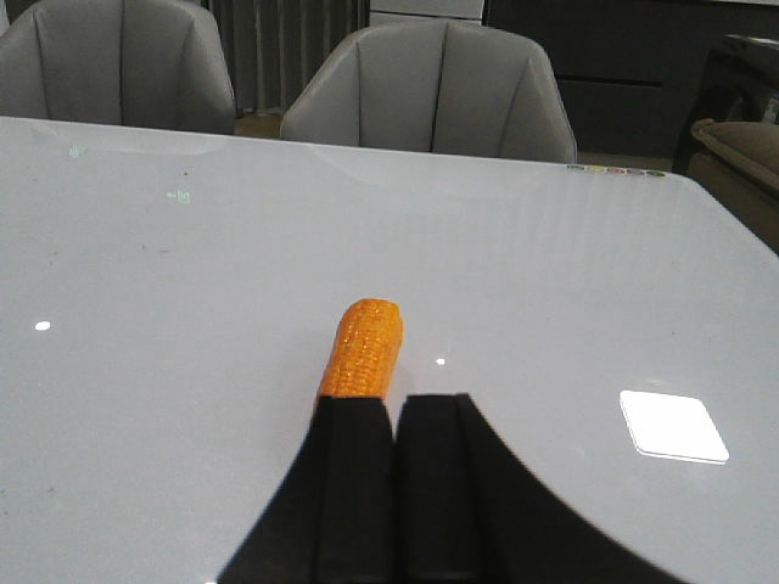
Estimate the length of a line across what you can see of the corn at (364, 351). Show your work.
Real size ≈ 4.0 cm
Edges: (334, 342), (395, 360)
Size in pixels = √((395 − 334)² + (360 − 342)²) = 64 px
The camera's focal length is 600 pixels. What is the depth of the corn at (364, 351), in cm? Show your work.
Distance from the camera = focal length × real size ÷ size in pixels = 600 × 4.0 ÷ 64 = 37.5 cm
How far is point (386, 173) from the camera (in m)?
0.80
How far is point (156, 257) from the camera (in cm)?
54.5
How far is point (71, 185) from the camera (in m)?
0.69
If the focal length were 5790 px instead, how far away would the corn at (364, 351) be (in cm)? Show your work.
Distance from the camera = focal length × real size ÷ size in pixels = 5790 × 4.0 ÷ 64 = 361.9 cm
